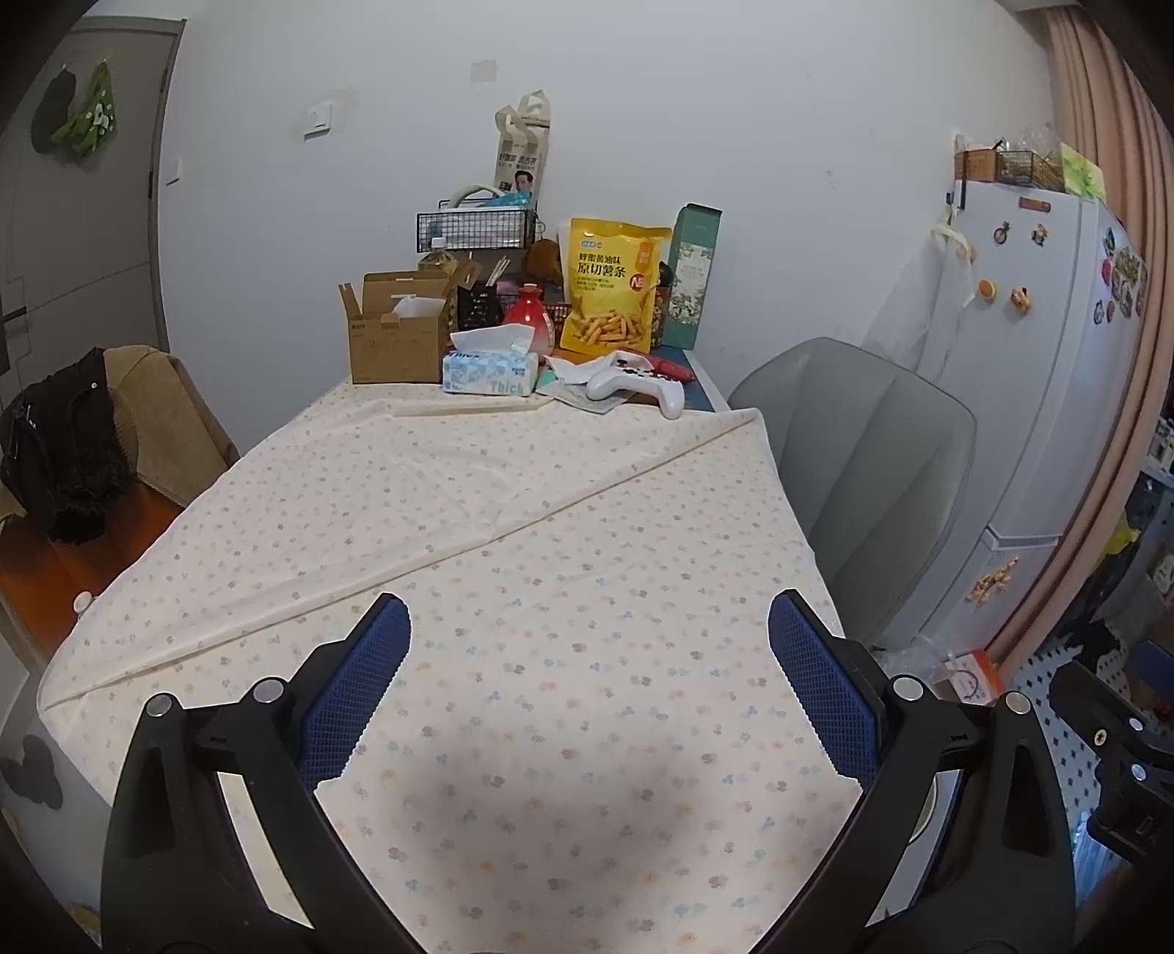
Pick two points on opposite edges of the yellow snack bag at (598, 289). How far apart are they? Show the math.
Actual size ≈ 18.6 cm
Opposite edges: (565, 285), (655, 297)
Size in pixels = √((655 − 565)² + (297 − 285)²) = 91 px
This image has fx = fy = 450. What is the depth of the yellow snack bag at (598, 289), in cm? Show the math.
Depth = focal length × actual size / size in pixels = 450 × 18.6 / 91 = 92.0 cm
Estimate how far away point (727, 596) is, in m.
0.373
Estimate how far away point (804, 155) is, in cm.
83.8
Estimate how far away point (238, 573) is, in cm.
31.3
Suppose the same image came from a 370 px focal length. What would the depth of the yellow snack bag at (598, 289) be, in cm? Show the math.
Depth = focal length × actual size / size in pixels = 370 × 18.6 / 91 = 75.6 cm
